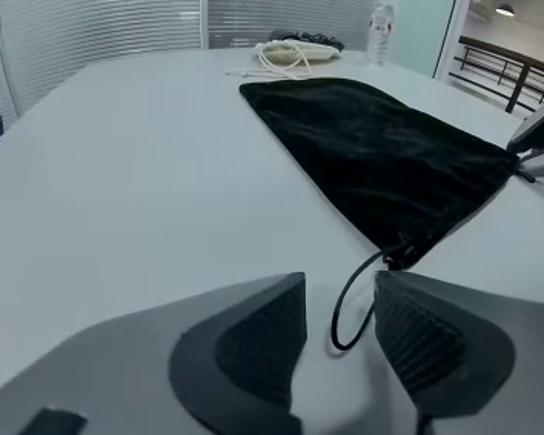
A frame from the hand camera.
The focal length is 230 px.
Looking through the camera, point (154, 126) is about 10.2 inches away.
The range from the camera to point (487, 29) is 80.5 inches.
From the viewpoint of this photo, point (232, 243) is 5.8 inches away.
Between point (163, 154) and point (487, 29), the distance is 209.4 inches.
The camera is separated from point (163, 154) by 8.6 inches.
From the camera's viewpoint, the closer of point (374, 148) and point (348, 94) is point (374, 148).
